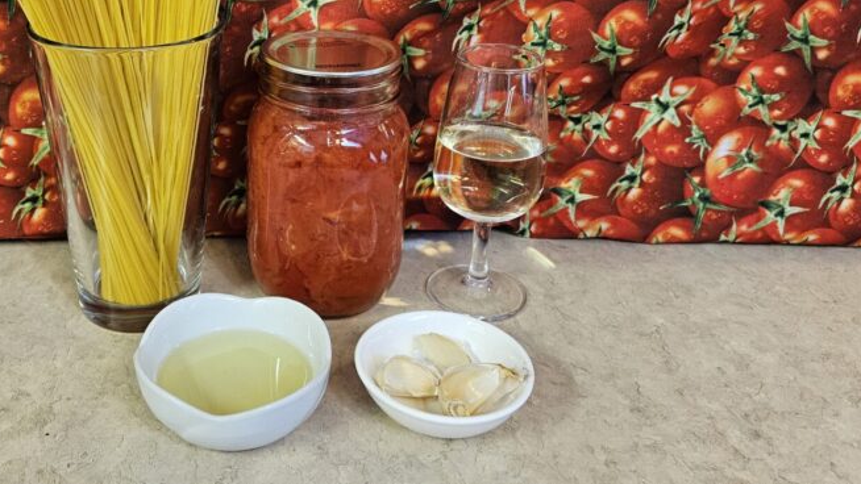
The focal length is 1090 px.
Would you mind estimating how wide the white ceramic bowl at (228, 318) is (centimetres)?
Around 8.7 centimetres, I'd say.
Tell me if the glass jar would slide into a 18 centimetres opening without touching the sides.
Yes.
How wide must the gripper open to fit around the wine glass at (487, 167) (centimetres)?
About 5.1 centimetres across.
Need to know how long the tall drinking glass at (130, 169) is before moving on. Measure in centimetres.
Approximately 13.4 centimetres.
